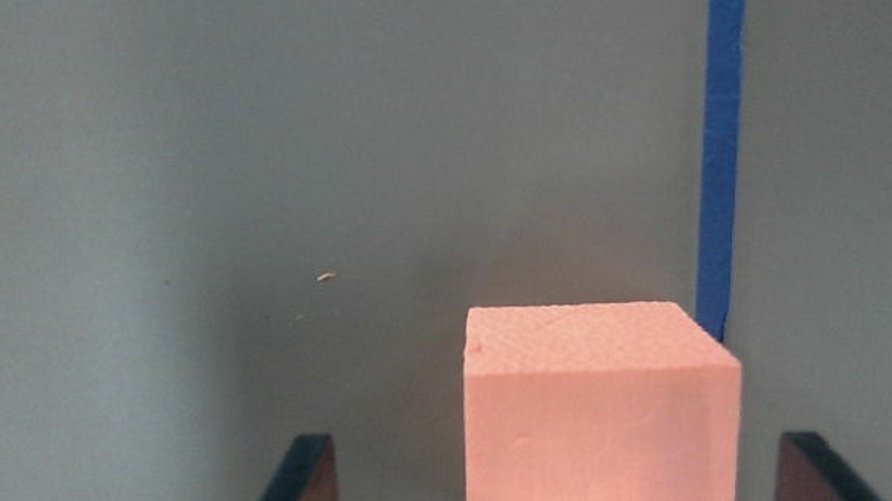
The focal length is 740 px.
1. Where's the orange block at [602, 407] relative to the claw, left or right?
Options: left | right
right
